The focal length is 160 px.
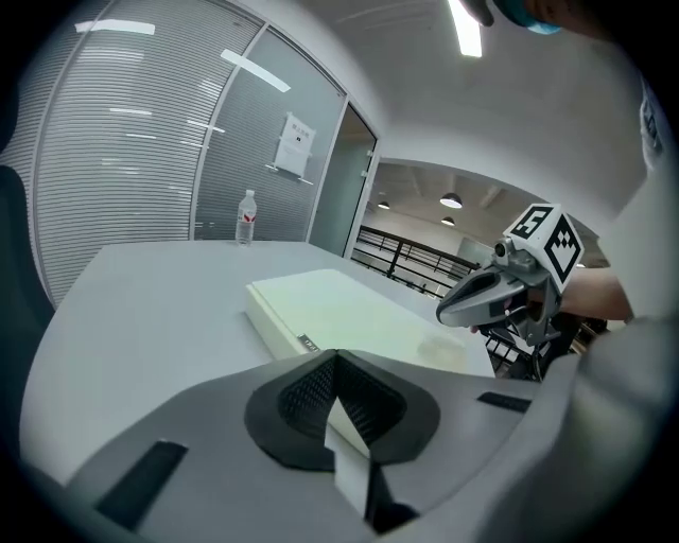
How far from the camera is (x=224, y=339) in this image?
0.193m

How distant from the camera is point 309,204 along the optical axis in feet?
4.930

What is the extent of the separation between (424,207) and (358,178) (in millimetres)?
3086

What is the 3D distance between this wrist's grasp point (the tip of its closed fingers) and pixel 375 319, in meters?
0.152

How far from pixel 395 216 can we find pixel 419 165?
293.5 cm

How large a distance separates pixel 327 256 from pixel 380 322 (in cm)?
61.5

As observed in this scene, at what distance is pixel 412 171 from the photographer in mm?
3557

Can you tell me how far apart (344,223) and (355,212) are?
9.38 inches

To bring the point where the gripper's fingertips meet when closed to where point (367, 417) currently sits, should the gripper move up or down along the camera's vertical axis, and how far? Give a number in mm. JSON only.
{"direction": "down", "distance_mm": 27}

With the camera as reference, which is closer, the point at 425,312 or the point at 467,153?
the point at 425,312

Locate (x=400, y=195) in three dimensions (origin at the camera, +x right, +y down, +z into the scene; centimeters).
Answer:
(190.2, -234.4, 435.2)

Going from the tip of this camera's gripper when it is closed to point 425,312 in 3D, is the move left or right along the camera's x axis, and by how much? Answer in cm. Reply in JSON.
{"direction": "right", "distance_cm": 28.8}

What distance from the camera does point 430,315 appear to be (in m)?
0.470

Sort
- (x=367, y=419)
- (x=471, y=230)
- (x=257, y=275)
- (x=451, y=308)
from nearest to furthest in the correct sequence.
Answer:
(x=367, y=419), (x=451, y=308), (x=257, y=275), (x=471, y=230)

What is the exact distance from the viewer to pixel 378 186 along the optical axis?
14.700 ft

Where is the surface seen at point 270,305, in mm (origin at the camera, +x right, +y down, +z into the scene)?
(-94, 46, 213)

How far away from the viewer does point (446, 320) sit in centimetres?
16.3

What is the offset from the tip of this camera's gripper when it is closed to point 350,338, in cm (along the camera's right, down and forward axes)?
(0.9, 3.1, 8.6)

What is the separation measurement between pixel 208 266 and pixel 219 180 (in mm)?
846

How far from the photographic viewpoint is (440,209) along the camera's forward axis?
3.978 m

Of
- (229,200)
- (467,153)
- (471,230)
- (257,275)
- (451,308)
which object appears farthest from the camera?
(471,230)

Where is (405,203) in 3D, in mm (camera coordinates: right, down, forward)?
(2053, -2111, 4352)

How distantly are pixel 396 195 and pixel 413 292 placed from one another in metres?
4.718

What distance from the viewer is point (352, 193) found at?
2196 mm

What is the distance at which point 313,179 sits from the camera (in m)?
1.403

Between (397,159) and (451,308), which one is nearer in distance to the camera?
(451,308)

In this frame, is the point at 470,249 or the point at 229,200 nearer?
the point at 229,200
